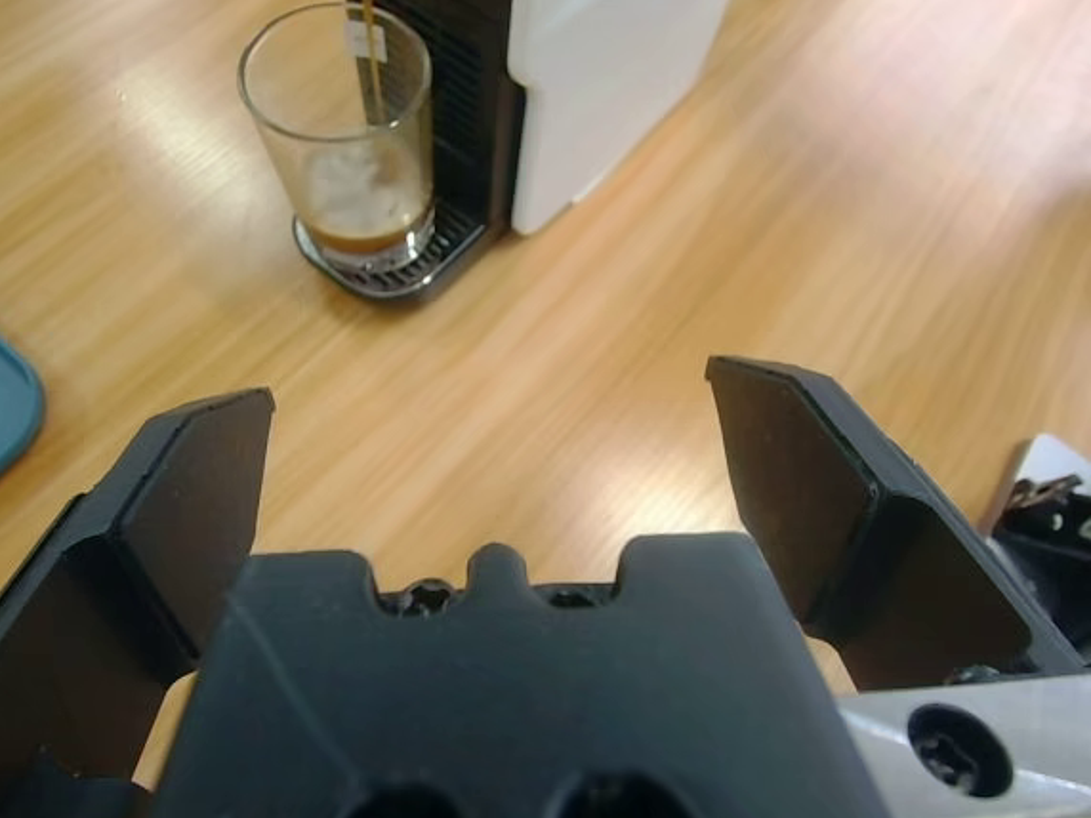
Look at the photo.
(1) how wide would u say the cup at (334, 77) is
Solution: approx. 6.2 centimeters
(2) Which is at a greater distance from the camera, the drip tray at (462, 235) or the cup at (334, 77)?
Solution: the drip tray
